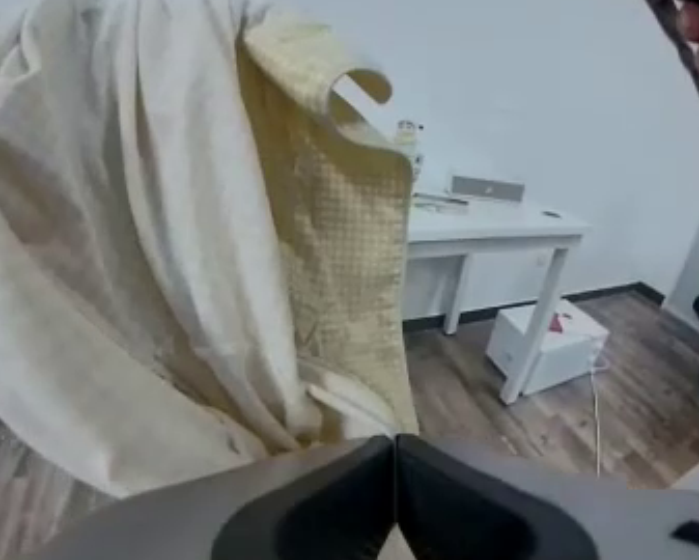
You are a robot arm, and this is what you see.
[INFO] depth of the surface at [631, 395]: 113.5 centimeters
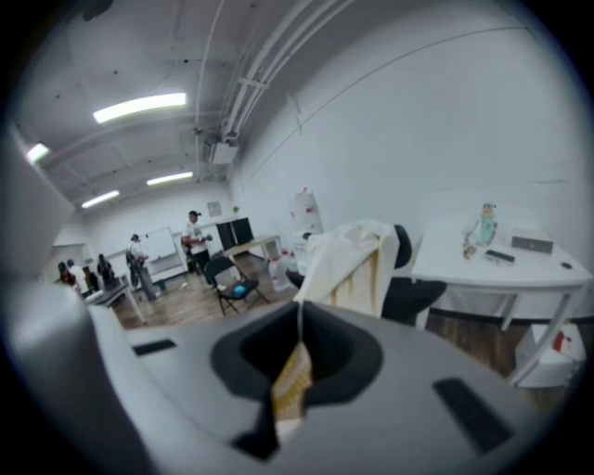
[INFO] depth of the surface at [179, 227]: 385.9 centimeters
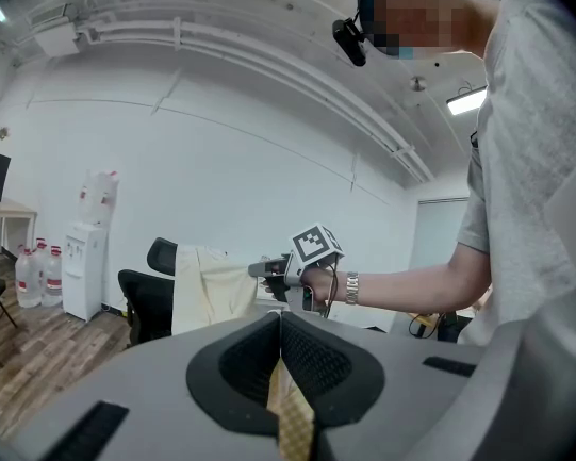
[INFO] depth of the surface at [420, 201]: 232.9 centimeters
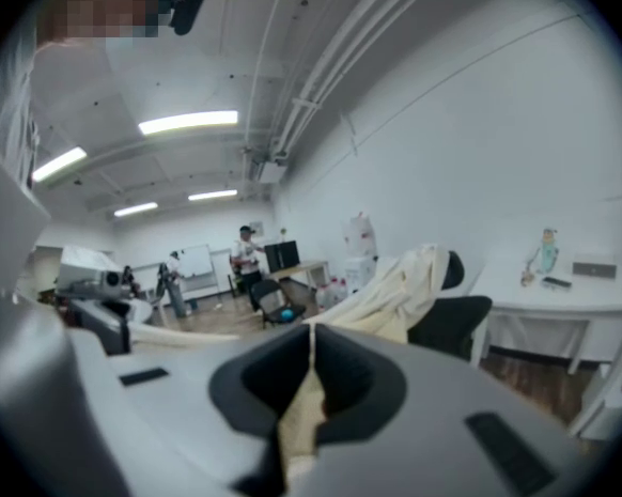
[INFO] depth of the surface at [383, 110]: 122.7 centimeters
